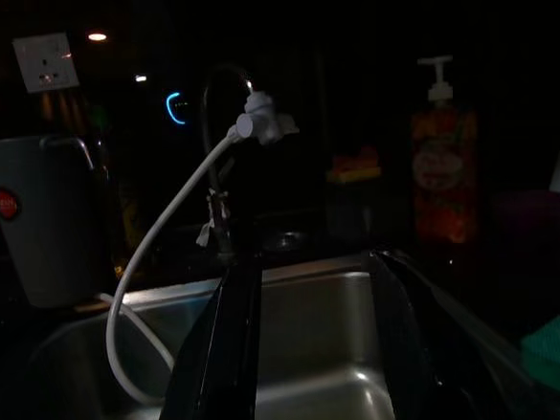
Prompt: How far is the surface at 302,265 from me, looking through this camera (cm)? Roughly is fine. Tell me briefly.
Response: It's roughly 63 cm from the lens.

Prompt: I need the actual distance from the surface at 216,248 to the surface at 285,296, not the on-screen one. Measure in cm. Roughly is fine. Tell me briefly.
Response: The distance is about 14 cm.

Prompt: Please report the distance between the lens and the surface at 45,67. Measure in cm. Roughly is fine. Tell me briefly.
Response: Approximately 63 cm.

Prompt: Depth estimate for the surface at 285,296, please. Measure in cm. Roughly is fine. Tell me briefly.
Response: 61 cm or so.

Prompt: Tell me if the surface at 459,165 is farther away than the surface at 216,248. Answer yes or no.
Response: no

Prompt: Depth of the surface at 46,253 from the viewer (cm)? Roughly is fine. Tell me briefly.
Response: Looks like 54 cm.

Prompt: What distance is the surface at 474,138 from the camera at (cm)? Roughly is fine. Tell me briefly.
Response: 55 cm, roughly.

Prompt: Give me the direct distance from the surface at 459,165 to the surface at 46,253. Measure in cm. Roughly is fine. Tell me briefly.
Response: About 59 cm.

